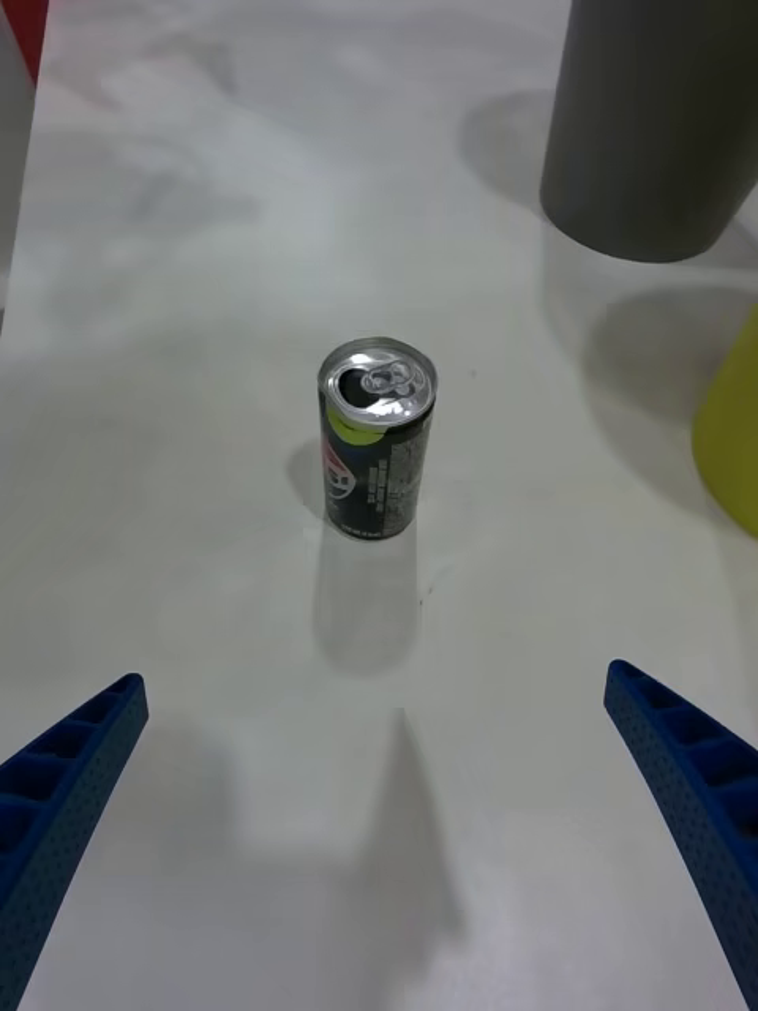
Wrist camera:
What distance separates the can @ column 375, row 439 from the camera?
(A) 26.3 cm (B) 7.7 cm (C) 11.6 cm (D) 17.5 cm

A

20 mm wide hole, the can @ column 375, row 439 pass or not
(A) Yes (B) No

B

